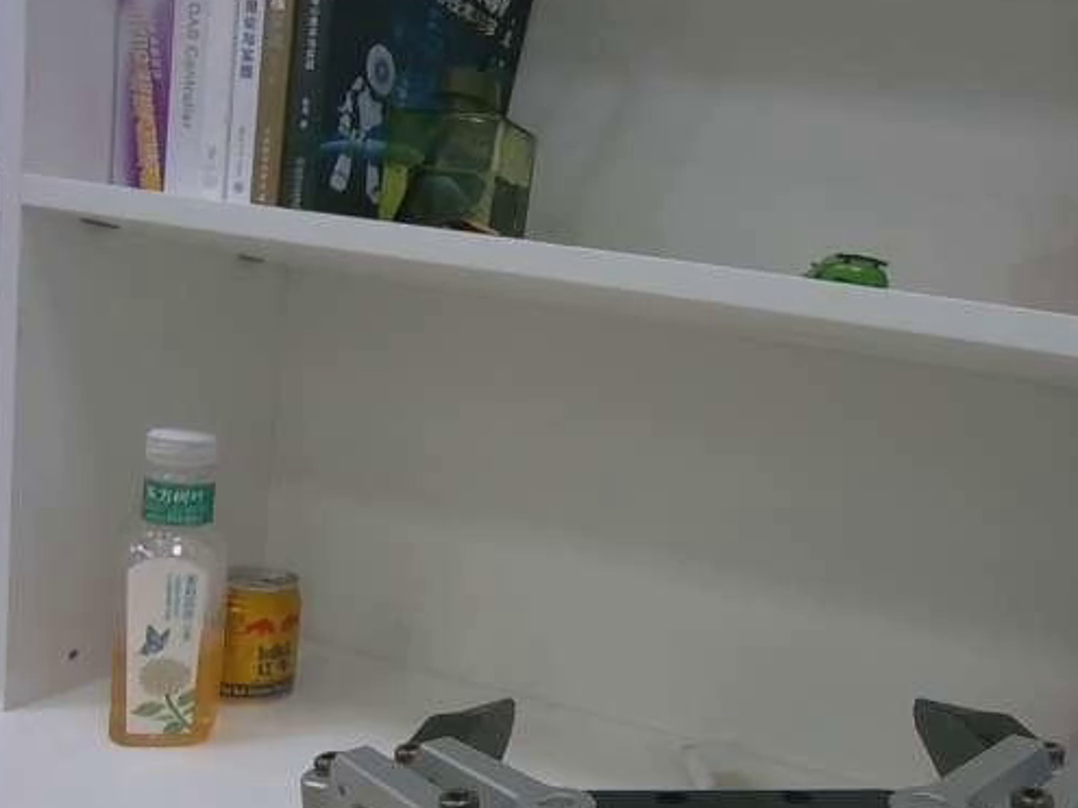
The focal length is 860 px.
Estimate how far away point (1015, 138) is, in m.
0.588
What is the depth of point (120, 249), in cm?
58.0
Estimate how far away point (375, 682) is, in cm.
71.0
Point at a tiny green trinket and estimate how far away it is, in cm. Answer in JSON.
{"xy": [874, 268], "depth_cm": 45.4}
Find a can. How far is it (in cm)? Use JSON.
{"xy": [264, 595], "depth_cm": 62.3}
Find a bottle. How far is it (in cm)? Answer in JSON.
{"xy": [168, 665], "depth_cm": 54.3}
